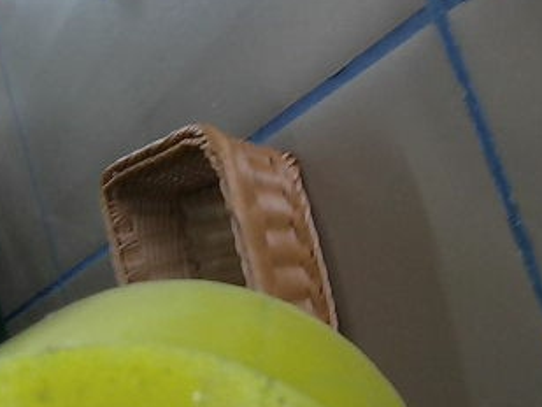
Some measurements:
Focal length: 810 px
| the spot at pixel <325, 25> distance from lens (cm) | 48.7 |
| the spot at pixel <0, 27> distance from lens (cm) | 111.3 |
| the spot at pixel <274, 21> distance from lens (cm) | 53.4 |
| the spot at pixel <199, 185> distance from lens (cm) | 63.9 |
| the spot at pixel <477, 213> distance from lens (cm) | 40.8 |
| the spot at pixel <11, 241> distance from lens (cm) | 129.4 |
